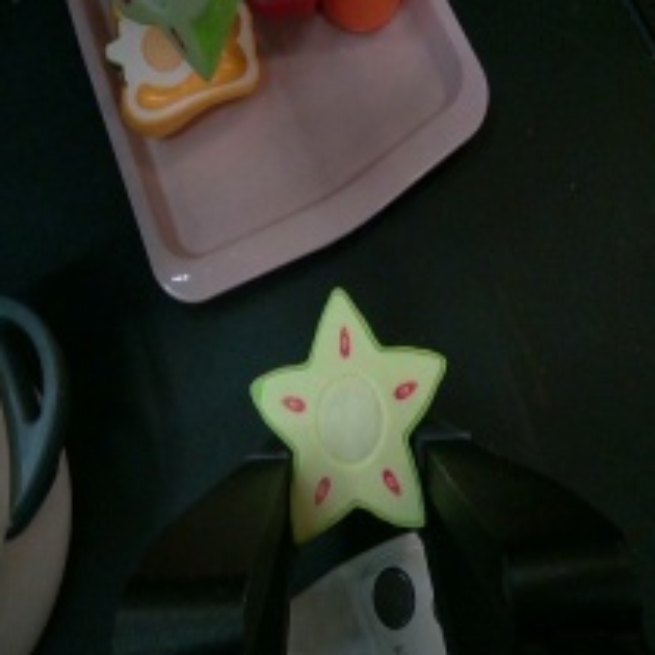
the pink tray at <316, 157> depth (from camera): 0.216 metres
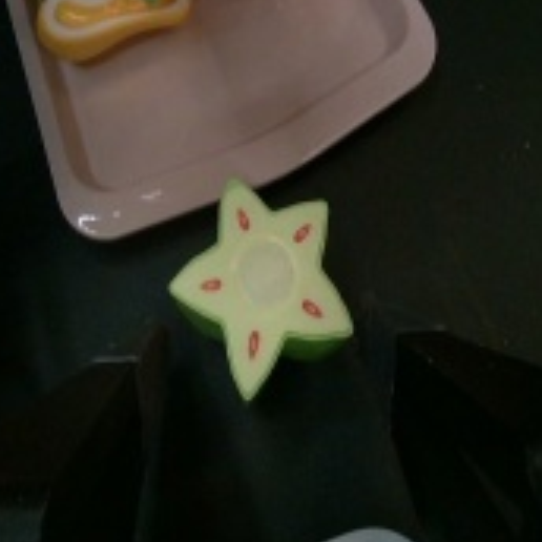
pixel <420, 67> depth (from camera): 0.194 metres
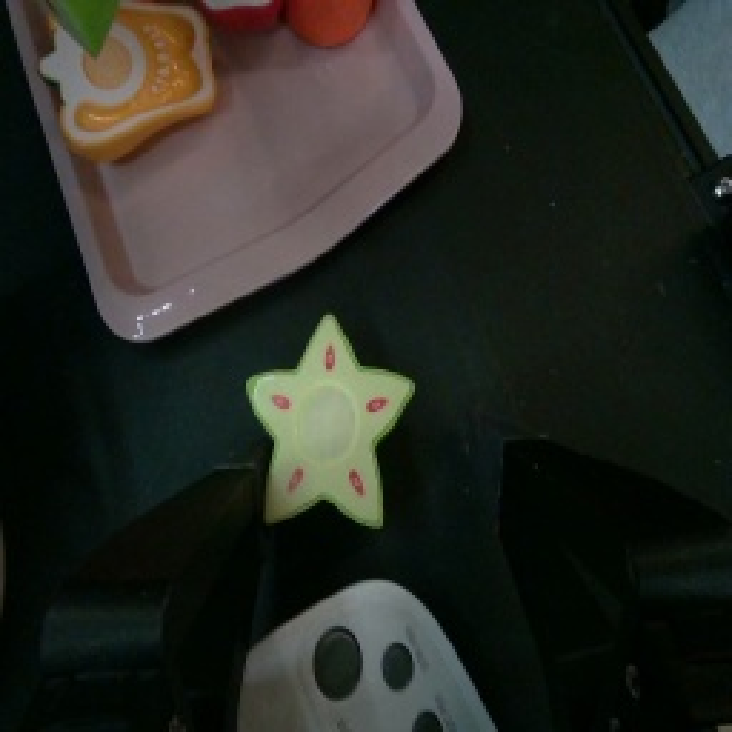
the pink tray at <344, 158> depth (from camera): 0.185 metres
